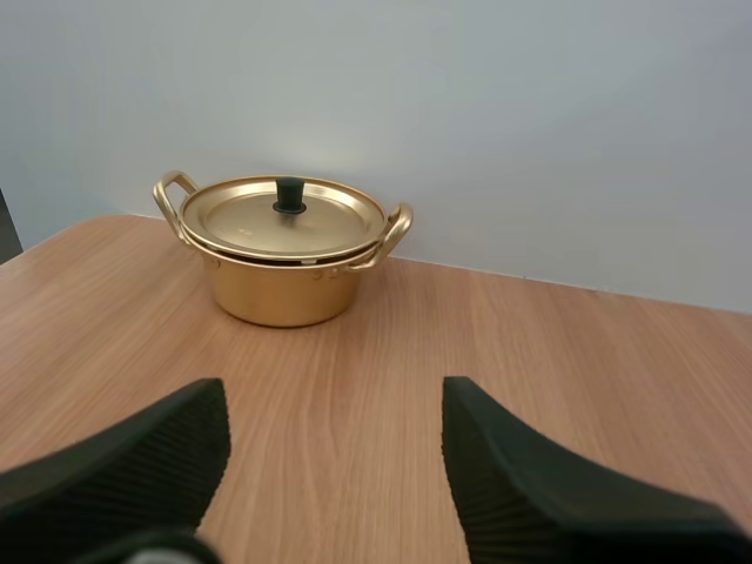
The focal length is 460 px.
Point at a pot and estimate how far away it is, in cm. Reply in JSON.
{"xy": [288, 246], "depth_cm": 33.0}
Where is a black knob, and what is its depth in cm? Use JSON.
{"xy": [288, 202], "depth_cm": 36.8}
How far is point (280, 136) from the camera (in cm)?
44.4
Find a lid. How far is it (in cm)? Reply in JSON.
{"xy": [270, 217], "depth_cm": 36.8}
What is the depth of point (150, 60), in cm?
41.9
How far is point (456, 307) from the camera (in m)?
0.427
